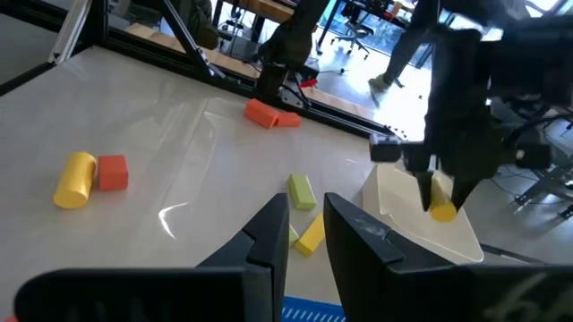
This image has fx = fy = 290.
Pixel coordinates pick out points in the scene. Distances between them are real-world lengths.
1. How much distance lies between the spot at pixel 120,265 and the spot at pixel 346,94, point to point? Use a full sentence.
The Euclidean distance from the spot at pixel 120,265 to the spot at pixel 346,94 measures 3098 millimeters.
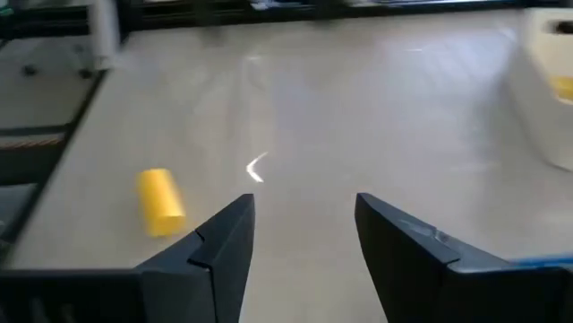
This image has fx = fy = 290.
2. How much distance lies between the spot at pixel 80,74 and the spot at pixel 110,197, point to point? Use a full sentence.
The Euclidean distance from the spot at pixel 80,74 to the spot at pixel 110,197 measures 258 millimeters.
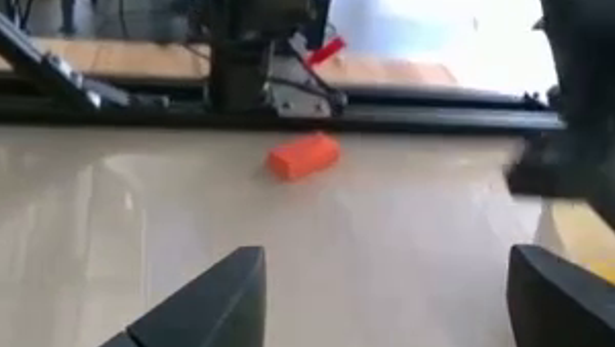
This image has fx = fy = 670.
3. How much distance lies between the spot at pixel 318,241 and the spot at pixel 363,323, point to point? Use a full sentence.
The Euclidean distance from the spot at pixel 318,241 to the spot at pixel 363,323 measures 85 millimeters.
